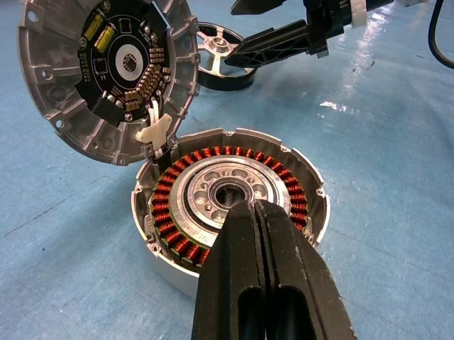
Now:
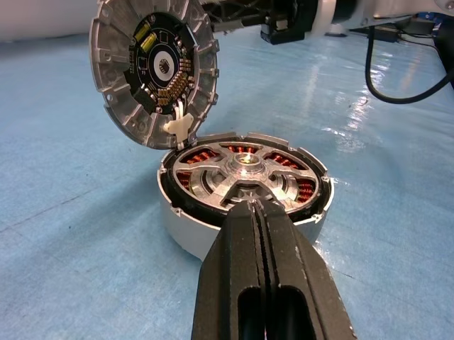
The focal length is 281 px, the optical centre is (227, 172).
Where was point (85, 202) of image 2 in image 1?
[59, 216]
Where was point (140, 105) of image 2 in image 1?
[102, 121]
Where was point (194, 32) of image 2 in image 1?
[164, 12]
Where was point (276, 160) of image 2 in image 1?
[266, 163]
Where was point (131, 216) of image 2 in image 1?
[110, 231]
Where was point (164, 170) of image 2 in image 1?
[140, 187]
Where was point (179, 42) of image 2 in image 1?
[146, 28]
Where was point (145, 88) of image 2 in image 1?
[108, 96]
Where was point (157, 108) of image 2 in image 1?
[126, 115]
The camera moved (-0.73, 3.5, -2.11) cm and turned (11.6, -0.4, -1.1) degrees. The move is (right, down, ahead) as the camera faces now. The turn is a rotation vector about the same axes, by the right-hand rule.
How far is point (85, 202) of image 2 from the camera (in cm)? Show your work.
Match in image 1: (59, 216)
Lens distortion: small
Corrected for the turn = (59, 216) rotated by (-11.6, 0.4, 1.1) degrees = (51, 273)
Shift in y = 273 - 202 = 71 px
Pixels from centre = 273 - 172 = 101 px
Depth = (focal length * move down - pixels from centre * move ahead) / shift = (281 * 3.5 - 101 * (-2.11)) / 71 = (983.5 - (-213.11)) / 71 = 1196.61 / 71 = 16.9 cm
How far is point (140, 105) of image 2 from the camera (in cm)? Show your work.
Match in image 1: (102, 121)
Lens distortion: small
Corrected for the turn = (102, 121) rotated by (-11.6, 0.4, 1.1) degrees = (107, 176)
Shift in y = 176 - 105 = 71 px
Pixels from centre = 176 - 172 = 4 px
Depth = (focal length * move down - pixels from centre * move ahead) / shift = (281 * 3.5 - 4 * (-2.11)) / 71 = (983.5 - (-8.44)) / 71 = 991.94 / 71 = 14.0 cm
